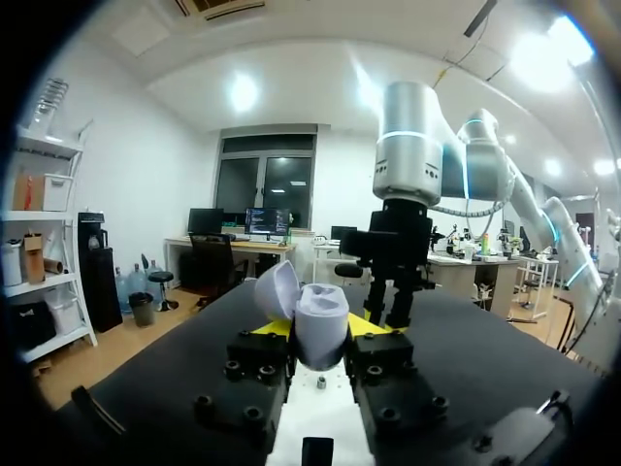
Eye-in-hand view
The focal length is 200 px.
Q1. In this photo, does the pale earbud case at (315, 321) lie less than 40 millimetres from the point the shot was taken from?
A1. no

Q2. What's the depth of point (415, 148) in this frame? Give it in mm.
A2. 207 millimetres

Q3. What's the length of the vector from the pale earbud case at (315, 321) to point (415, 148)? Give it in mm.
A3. 221 millimetres

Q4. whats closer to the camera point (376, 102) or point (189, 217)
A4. point (376, 102)

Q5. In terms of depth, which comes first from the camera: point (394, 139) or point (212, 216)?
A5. point (394, 139)

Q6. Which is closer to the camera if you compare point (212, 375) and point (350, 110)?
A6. point (212, 375)

